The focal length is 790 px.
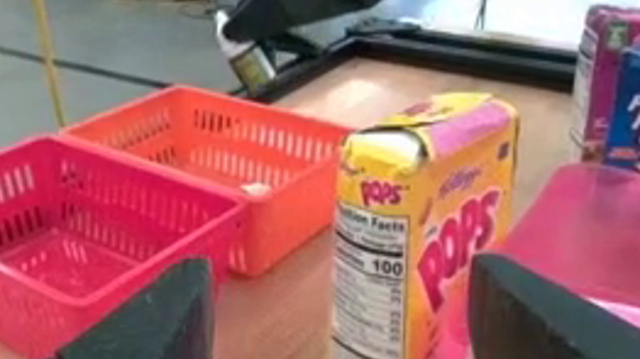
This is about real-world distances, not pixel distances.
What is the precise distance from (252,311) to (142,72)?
9.810 ft

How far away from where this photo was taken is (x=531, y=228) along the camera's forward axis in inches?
14.33

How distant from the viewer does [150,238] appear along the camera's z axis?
41.8cm

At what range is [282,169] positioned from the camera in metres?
0.497

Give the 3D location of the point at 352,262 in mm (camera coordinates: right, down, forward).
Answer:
(12, 31, 297)

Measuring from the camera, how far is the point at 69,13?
13.328 feet

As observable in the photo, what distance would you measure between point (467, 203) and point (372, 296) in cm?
5.2

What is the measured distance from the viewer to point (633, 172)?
403 mm

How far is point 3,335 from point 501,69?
1.734ft

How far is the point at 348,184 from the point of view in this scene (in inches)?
11.34

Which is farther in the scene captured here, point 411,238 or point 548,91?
point 548,91

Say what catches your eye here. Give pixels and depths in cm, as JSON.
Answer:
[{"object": "yellow box", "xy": [416, 260], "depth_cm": 29.0}]

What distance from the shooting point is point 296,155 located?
489 mm

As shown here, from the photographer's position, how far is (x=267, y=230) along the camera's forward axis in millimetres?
408

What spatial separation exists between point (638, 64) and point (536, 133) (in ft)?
0.710

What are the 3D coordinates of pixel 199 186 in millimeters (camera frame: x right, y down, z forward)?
(-61, 3, 392)

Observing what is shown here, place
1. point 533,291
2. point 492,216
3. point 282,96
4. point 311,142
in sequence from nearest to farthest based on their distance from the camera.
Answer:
point 533,291 → point 492,216 → point 311,142 → point 282,96

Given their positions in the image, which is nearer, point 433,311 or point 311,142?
point 433,311
